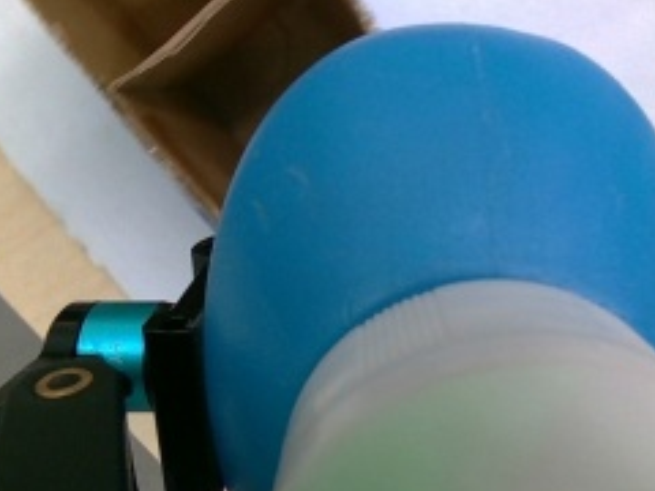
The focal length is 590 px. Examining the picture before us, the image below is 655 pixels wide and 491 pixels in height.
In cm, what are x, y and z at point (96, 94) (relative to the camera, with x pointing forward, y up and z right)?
(39.3, 9.7, -14.8)

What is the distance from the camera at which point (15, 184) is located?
1.341 feet

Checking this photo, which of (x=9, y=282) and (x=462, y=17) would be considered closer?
(x=462, y=17)

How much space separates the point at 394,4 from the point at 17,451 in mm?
360

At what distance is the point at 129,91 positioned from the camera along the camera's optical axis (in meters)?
0.244

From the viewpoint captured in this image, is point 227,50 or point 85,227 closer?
point 227,50

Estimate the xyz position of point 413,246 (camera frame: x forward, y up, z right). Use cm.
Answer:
(8.1, 0.0, 1.2)

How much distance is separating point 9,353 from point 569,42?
115.7cm

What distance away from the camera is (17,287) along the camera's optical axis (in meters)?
0.426

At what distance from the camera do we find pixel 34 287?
16.75 inches

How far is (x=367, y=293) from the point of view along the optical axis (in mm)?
81

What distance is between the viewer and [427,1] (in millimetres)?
375

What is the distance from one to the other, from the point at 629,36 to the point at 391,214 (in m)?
0.376

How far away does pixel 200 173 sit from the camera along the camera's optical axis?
261 millimetres

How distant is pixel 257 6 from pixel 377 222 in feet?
0.790

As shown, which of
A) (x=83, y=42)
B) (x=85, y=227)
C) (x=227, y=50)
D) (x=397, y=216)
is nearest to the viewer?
(x=397, y=216)

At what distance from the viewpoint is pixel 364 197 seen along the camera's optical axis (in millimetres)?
85

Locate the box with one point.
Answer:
[197, 42]
